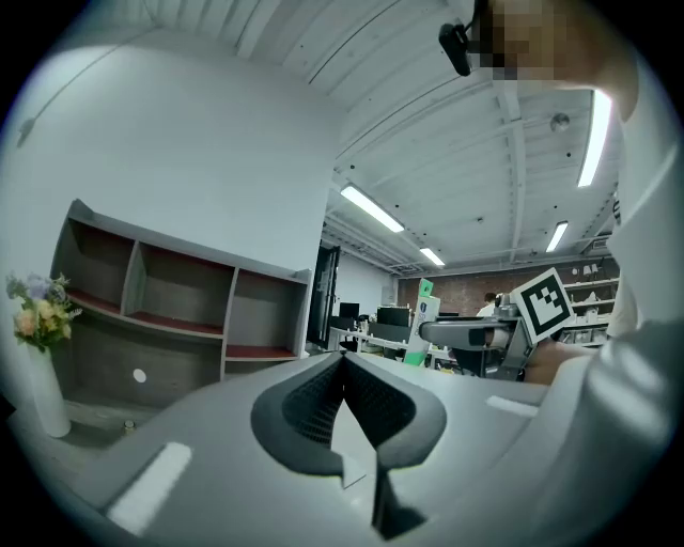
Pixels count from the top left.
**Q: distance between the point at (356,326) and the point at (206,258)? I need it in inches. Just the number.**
117.6

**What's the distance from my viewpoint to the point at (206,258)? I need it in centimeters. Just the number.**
37.3

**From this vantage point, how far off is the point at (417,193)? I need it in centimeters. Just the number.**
201.7

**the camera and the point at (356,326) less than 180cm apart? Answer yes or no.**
No

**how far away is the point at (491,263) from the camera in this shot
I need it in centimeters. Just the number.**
358.5

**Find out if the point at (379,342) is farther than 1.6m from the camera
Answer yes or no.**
Yes

